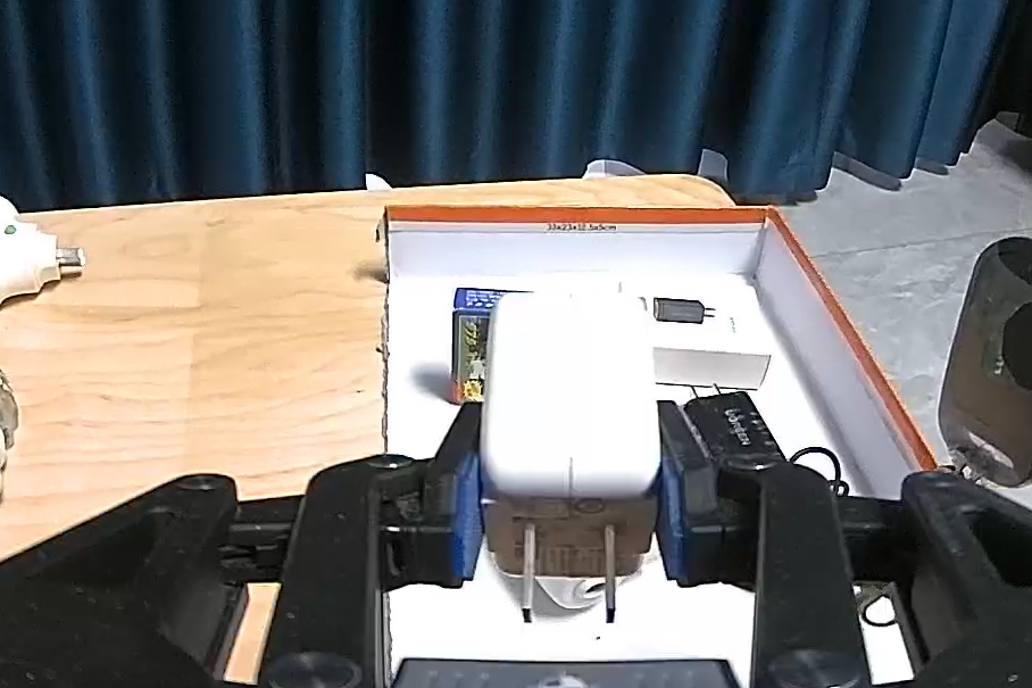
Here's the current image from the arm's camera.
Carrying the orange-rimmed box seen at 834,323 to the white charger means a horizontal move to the left in the frame.
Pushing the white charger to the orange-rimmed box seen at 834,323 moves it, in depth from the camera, farther
